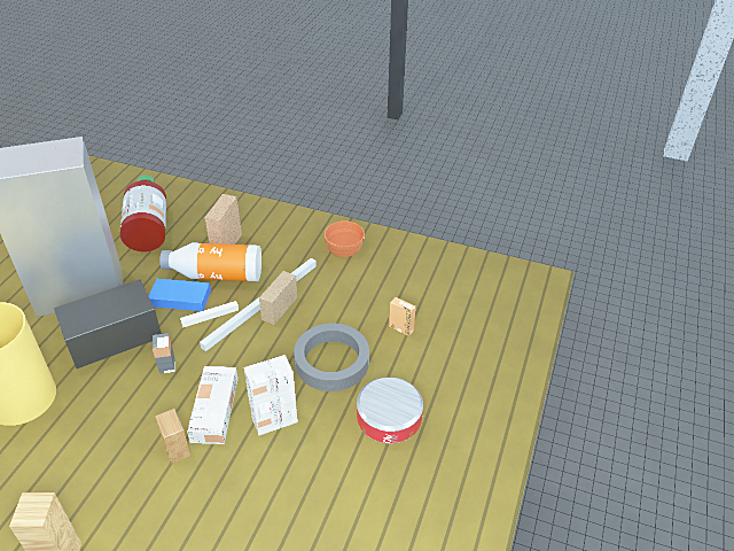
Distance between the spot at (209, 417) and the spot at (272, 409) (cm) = 8.3
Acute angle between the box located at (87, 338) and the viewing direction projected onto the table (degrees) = 60
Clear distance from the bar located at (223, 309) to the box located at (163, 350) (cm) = 5.9
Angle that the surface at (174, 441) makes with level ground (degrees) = 90
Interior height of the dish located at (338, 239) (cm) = 2.0
